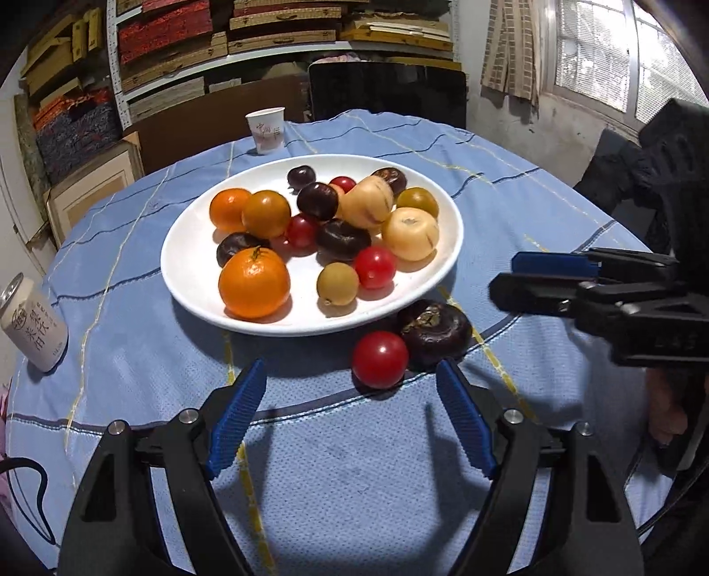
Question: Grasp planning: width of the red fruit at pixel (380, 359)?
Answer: approximately 2.8 centimeters

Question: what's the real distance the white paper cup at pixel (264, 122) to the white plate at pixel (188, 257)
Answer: approximately 33.3 centimeters

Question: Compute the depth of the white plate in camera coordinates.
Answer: approximately 20.2 centimeters

